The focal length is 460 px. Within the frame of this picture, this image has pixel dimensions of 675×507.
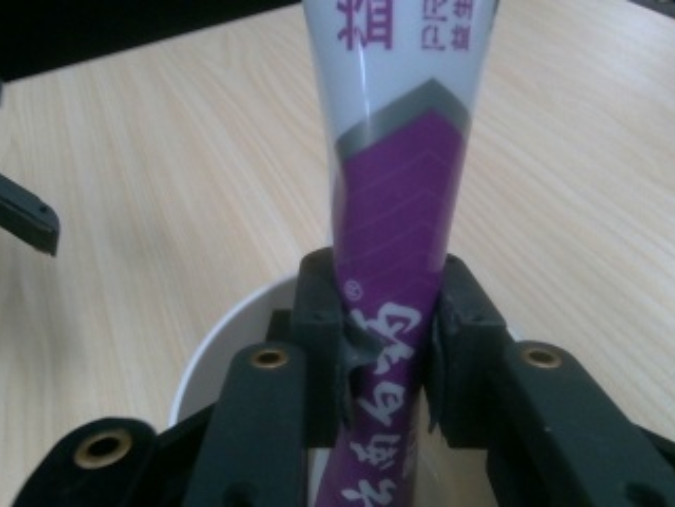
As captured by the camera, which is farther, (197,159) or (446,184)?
(197,159)

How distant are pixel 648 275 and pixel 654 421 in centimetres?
7.6

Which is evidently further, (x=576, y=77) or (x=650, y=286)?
(x=576, y=77)

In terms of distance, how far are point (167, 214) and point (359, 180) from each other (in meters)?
0.229

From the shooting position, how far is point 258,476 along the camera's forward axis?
0.048 meters

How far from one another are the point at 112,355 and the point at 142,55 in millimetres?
298

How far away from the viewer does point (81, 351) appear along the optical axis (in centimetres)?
21.6

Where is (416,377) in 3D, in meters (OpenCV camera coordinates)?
(0.014, 0.021, 0.080)

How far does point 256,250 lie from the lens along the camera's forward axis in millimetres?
250

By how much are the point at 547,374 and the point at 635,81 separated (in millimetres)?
357

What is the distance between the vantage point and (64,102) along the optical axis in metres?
0.360

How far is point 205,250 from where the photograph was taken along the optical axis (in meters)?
0.252

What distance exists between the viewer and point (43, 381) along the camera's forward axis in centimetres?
20.7

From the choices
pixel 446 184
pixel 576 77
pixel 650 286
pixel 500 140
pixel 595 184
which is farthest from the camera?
pixel 576 77

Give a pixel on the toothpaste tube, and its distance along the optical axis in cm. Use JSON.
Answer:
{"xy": [395, 199], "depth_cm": 6.9}

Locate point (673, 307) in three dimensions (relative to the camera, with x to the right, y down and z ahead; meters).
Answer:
(0.156, 0.025, 0.213)

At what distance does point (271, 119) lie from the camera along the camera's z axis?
32.9cm

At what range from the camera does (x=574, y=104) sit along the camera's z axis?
319 millimetres
